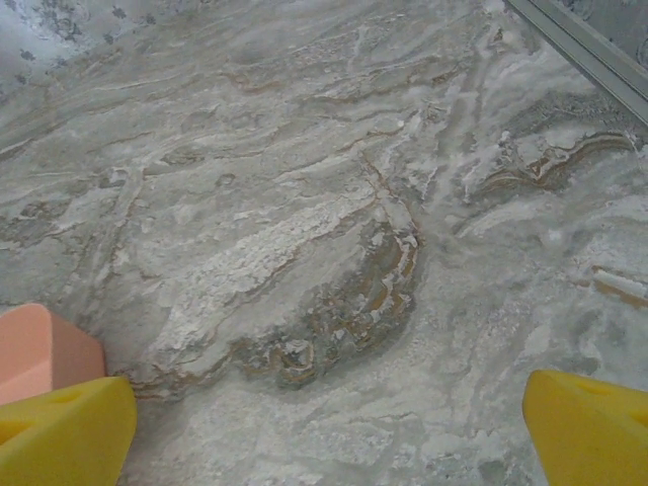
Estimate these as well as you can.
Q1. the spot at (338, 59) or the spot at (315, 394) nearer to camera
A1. the spot at (315, 394)

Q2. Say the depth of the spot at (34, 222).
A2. ~0.311 meters

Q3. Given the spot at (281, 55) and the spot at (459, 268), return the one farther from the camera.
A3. the spot at (281, 55)

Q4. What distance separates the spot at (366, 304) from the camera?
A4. ~0.202 meters

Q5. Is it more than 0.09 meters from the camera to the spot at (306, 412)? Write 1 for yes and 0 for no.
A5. 1

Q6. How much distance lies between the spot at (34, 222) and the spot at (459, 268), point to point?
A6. ~0.320 meters

